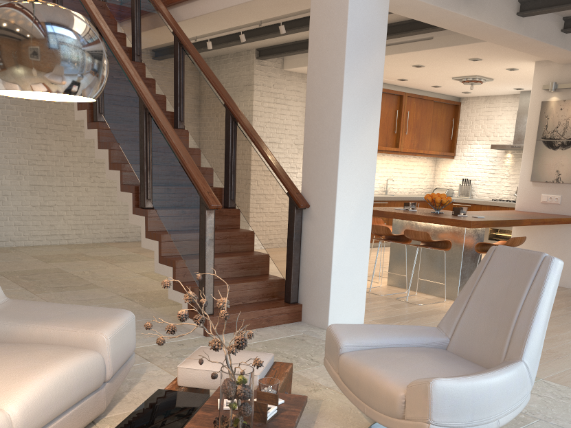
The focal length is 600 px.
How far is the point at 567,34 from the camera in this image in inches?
273

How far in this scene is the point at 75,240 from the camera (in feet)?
31.4

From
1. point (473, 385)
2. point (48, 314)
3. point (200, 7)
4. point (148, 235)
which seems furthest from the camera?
point (200, 7)

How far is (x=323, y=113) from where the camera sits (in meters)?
5.08

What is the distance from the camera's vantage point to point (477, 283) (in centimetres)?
321

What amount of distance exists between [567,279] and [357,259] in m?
3.92

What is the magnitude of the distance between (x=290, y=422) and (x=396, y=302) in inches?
167

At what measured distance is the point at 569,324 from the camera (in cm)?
565

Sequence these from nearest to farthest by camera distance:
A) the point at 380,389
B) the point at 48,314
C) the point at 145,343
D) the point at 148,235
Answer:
1. the point at 380,389
2. the point at 48,314
3. the point at 145,343
4. the point at 148,235

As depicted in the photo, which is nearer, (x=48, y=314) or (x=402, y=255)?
(x=48, y=314)

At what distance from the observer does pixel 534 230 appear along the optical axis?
8040 mm

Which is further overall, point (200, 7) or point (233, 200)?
point (200, 7)

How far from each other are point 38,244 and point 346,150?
6.07m

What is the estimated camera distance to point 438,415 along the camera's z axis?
92.6 inches

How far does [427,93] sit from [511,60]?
136 inches

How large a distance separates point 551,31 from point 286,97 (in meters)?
4.32

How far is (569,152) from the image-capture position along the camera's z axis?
7690 mm

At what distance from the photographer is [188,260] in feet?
16.3

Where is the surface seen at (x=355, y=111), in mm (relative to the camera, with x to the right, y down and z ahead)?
(564, -804, 5014)

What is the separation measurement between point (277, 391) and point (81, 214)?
7691 millimetres

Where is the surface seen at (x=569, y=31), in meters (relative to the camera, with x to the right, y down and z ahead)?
(3.05, -1.93, 6.81)

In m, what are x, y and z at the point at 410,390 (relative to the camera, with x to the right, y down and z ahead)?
(0.54, 0.75, 2.47)

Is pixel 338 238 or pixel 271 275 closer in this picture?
pixel 338 238
